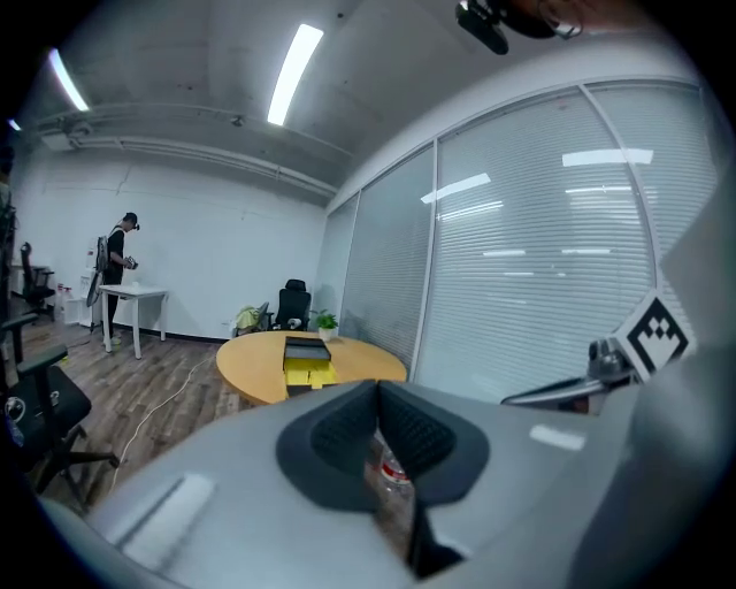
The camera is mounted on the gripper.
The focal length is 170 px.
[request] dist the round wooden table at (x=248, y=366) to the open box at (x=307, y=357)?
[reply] 24.7 centimeters
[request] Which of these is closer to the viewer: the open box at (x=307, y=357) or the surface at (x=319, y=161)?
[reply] the open box at (x=307, y=357)
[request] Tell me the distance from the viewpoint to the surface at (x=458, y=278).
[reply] 86.8 centimeters
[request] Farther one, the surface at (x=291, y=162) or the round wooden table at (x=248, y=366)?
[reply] the surface at (x=291, y=162)
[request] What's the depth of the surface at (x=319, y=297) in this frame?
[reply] 256.2 centimeters
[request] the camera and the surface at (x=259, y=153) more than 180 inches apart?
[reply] no
